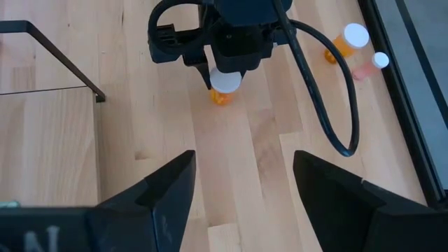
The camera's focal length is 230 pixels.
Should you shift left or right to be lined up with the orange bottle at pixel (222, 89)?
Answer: left
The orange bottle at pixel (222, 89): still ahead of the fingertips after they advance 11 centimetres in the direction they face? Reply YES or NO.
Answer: YES
